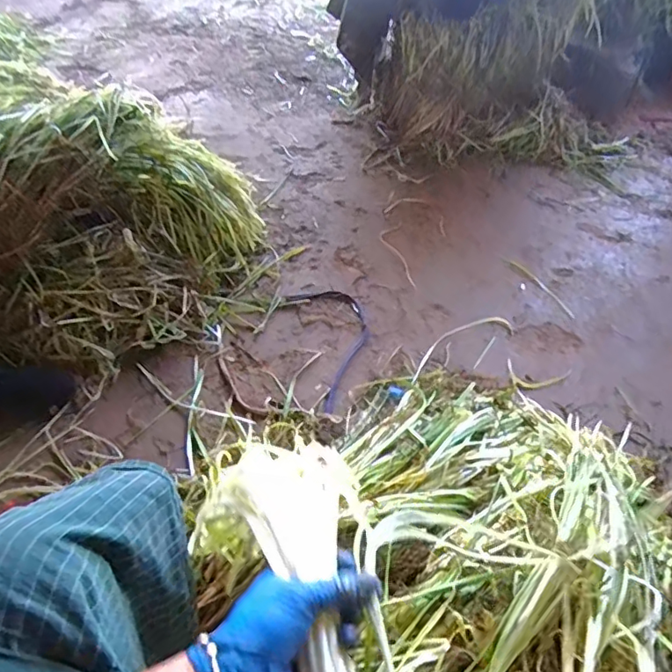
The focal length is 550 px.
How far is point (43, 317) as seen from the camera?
39.44 inches

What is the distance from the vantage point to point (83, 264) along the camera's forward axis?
3.416 ft

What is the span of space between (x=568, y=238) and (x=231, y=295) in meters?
0.843

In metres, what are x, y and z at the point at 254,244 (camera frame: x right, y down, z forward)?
(-0.191, -0.214, 1.282)

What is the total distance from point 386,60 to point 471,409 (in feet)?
4.405

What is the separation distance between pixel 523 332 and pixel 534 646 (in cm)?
71.2

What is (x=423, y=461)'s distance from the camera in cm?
72.1

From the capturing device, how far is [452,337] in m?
1.114

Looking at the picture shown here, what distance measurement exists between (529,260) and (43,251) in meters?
1.052

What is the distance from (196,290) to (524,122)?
44.60 inches

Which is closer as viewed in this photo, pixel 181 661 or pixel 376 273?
pixel 181 661

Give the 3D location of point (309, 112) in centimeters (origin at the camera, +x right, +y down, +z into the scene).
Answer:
(-9.0, -75.2, 183.6)

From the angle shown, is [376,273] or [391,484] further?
[376,273]

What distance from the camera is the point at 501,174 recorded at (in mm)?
1571

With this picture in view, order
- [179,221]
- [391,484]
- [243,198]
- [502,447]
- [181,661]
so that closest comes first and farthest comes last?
[181,661] < [391,484] < [502,447] < [179,221] < [243,198]

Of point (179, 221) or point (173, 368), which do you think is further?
point (179, 221)

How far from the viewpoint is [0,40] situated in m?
2.017

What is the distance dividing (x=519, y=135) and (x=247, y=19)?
1.544 meters

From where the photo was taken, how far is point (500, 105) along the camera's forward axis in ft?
5.399

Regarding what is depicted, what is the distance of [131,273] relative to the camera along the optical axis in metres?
1.063

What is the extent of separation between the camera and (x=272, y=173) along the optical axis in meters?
1.568

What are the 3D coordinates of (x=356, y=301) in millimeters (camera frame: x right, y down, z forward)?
(46, -77, 1208)

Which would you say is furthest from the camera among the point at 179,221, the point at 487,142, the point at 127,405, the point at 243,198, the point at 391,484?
the point at 487,142
